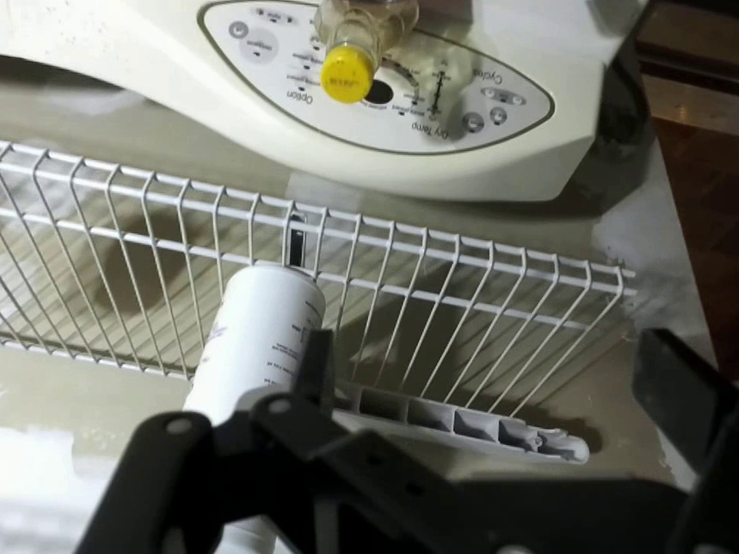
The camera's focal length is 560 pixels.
Q: Need depth of the spray bottle at (254, 339) from the camera. A rough figure will do.
A: 389mm
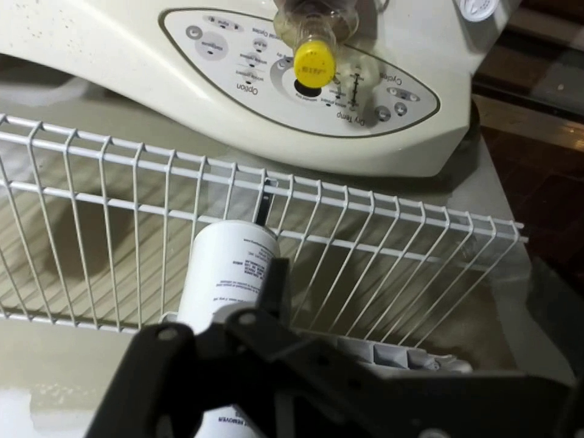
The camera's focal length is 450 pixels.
Q: Need depth of the spray bottle at (231, 268) from the camera. A rough figure will do.
A: 368mm
